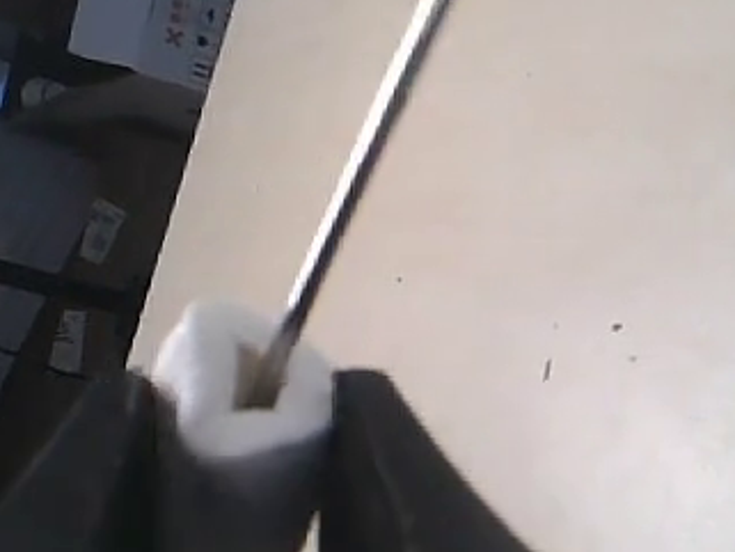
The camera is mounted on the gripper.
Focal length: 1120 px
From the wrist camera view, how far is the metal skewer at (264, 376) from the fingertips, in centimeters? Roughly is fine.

1

